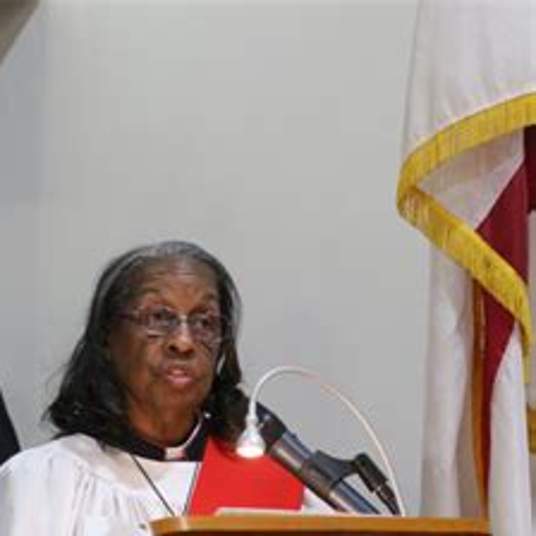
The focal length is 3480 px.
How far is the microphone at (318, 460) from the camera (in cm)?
555.2
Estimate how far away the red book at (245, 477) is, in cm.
703.9
